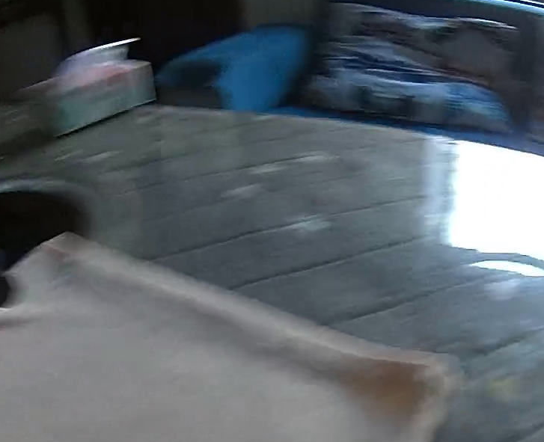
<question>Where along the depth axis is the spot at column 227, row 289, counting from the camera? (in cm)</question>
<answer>~33.3 cm</answer>
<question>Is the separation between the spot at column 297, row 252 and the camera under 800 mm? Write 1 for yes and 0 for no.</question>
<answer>1</answer>
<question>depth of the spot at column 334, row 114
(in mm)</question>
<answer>~1626 mm</answer>
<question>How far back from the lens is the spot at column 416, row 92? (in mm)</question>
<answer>~1579 mm</answer>
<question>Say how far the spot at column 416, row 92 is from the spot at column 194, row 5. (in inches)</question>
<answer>~50.5 in</answer>
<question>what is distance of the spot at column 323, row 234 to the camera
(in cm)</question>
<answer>~38.6 cm</answer>
